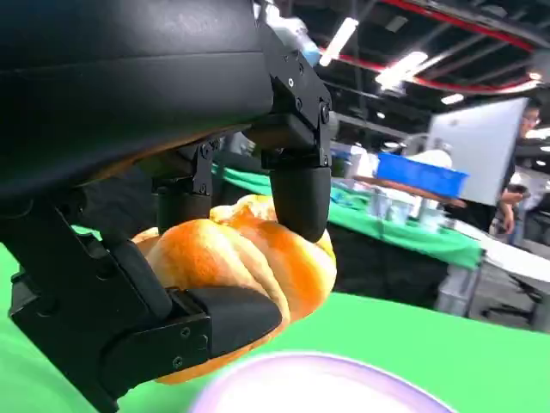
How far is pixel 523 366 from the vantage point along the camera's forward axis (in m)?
0.408

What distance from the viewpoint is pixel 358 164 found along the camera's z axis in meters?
1.943

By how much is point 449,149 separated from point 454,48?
10.616 ft

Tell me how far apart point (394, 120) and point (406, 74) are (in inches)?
26.06

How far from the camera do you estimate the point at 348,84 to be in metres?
4.934

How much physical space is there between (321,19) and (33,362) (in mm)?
4132

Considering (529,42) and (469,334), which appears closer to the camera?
(469,334)

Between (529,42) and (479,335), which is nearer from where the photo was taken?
(479,335)

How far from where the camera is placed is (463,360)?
382 millimetres

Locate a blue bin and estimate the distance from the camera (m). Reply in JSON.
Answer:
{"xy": [421, 176], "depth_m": 0.882}

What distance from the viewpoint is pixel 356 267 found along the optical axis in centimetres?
81.1

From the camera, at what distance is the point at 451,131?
1346mm

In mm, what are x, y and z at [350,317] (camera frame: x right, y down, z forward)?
(89, 139, 427)

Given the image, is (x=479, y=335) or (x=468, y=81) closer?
(x=479, y=335)

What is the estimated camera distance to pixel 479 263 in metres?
0.823

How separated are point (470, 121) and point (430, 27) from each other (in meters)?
2.812

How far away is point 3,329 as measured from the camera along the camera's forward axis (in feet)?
0.775

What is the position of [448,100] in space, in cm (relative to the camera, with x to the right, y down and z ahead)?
(252.8, -162.0, 504.3)
